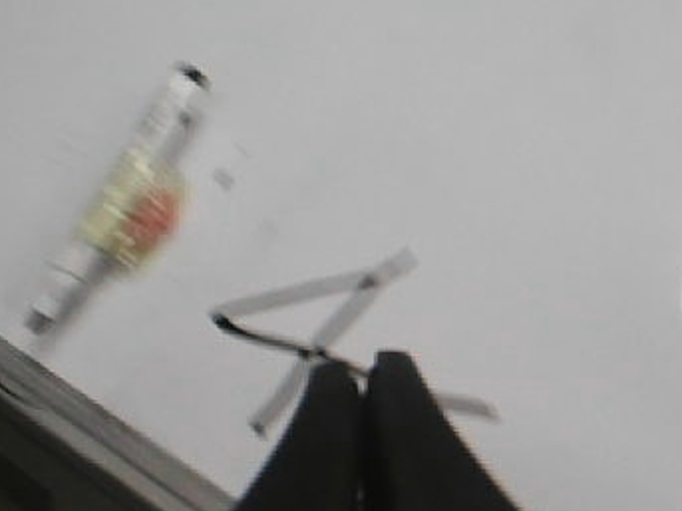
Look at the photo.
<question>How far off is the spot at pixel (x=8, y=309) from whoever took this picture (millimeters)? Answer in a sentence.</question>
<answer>Along the camera's viewing axis, the spot at pixel (x=8, y=309) is 409 mm out.</answer>
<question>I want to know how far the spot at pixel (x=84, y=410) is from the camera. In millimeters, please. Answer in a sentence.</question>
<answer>The camera is separated from the spot at pixel (x=84, y=410) by 374 mm.</answer>
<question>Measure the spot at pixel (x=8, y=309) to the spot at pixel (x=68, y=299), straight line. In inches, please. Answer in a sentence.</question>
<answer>Taking depth into account, the spot at pixel (x=8, y=309) and the spot at pixel (x=68, y=299) are 1.0 in apart.</answer>
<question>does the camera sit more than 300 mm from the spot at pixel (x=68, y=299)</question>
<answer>yes</answer>
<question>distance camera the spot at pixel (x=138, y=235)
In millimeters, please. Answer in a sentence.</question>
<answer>The spot at pixel (x=138, y=235) sits 409 mm from the camera.</answer>
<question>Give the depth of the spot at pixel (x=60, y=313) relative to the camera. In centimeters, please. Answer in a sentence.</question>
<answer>Along the camera's viewing axis, the spot at pixel (x=60, y=313) is 40.0 cm out.</answer>
